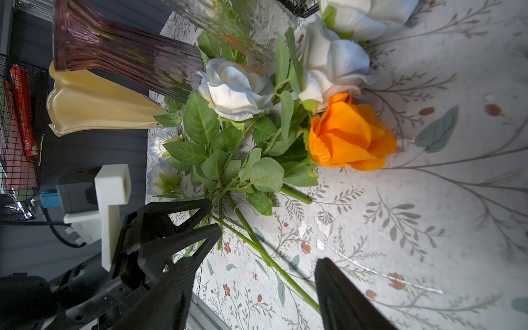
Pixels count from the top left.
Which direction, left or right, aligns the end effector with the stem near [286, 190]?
To center on the stem near [286, 190], the arm must translate right.
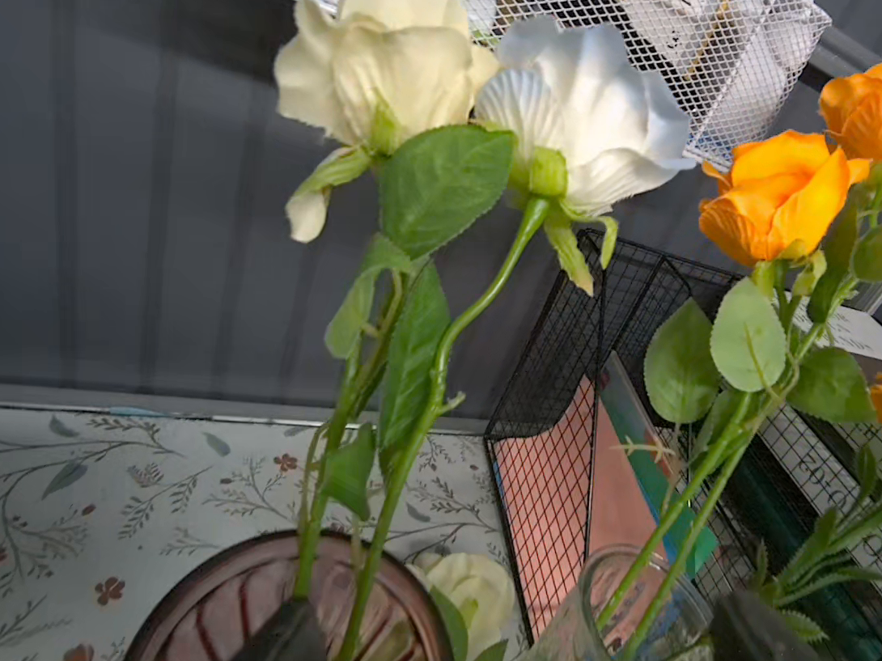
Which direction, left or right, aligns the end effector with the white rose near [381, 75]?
To center on the white rose near [381, 75], the arm must translate left.
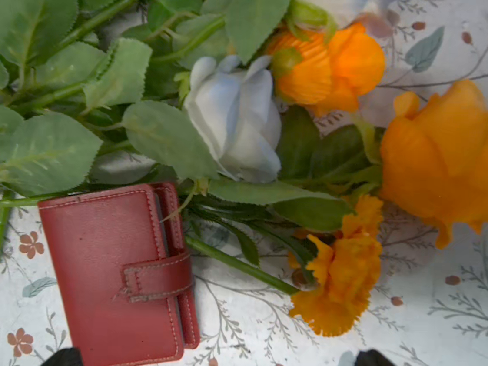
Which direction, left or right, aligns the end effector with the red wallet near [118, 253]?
To center on the red wallet near [118, 253], the arm must translate left.
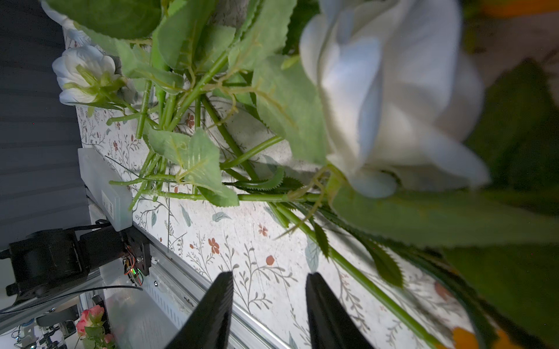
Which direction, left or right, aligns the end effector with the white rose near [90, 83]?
To center on the white rose near [90, 83], the arm must translate left.
